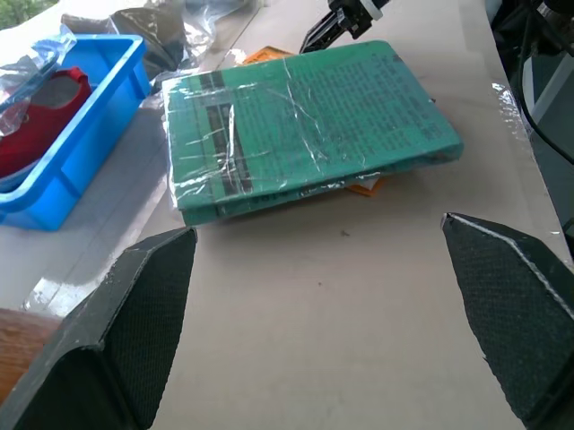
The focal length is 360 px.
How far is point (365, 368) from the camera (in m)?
0.217
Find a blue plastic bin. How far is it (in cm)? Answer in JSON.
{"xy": [40, 205], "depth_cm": 28.4}
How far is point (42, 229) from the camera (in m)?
0.300
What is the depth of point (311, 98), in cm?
32.4
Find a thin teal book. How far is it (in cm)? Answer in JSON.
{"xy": [264, 134], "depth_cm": 30.3}
